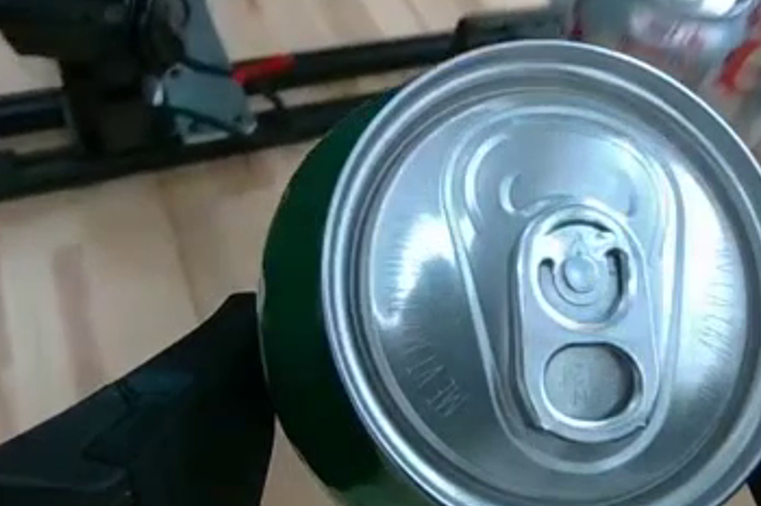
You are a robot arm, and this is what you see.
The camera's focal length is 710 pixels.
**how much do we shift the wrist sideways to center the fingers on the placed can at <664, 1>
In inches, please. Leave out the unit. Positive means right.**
+2.5

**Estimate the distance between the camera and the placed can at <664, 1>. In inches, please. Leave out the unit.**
9.6

